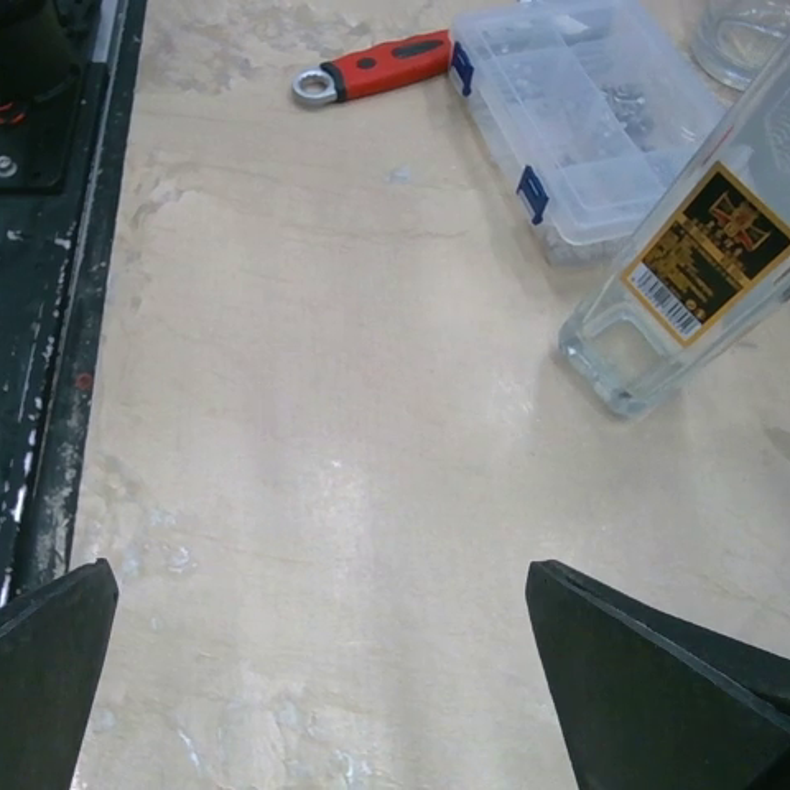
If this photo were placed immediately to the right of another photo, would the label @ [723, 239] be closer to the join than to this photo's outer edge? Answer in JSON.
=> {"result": "no"}
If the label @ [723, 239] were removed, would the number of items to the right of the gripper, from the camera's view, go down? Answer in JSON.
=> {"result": "yes"}
